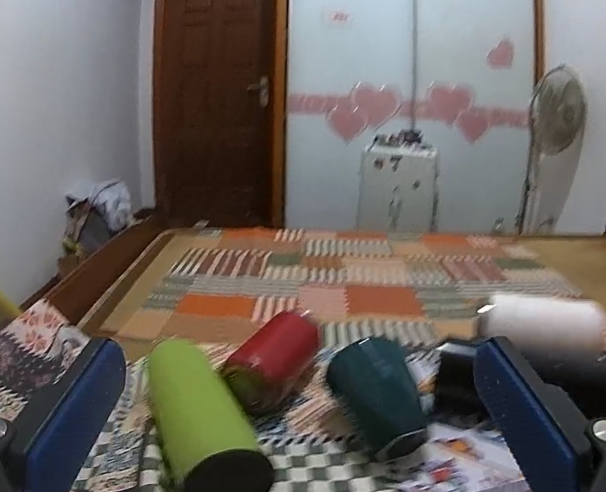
- The point at (410, 30) and the point at (122, 337): which one is nearer to the camera?
= point at (122, 337)
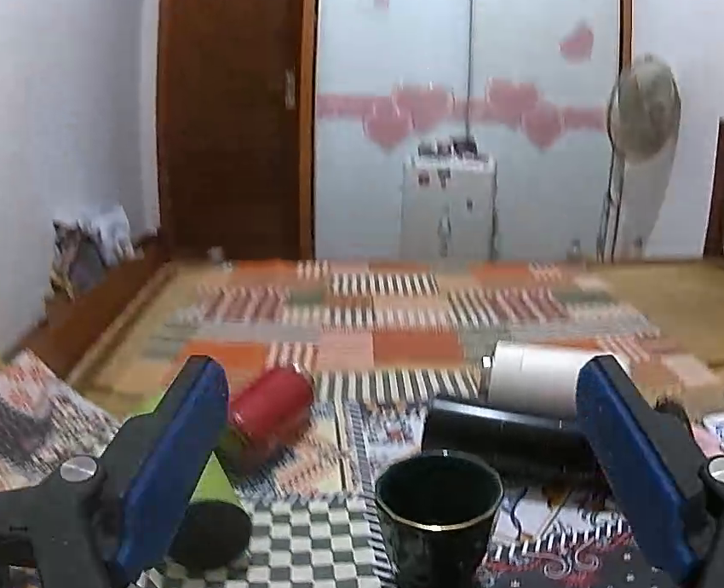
- The point at (89, 82) and the point at (294, 409): which one is nearer to the camera?
= point at (294, 409)
